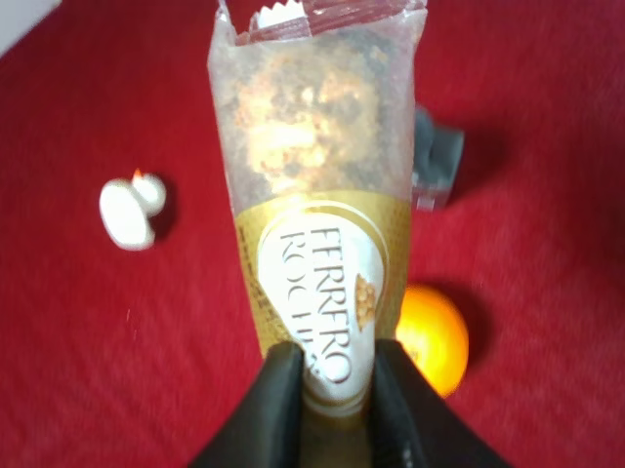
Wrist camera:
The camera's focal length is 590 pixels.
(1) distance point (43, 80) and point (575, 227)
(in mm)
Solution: roughly 408 mm
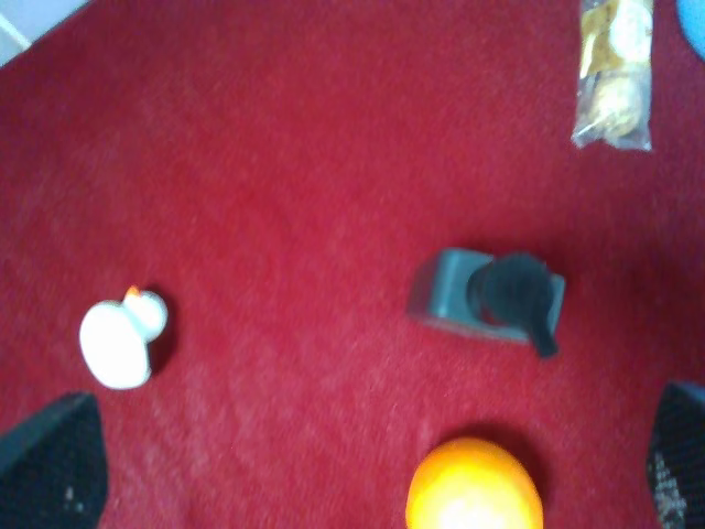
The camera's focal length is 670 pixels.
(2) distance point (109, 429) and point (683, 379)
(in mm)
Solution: roughly 358 mm
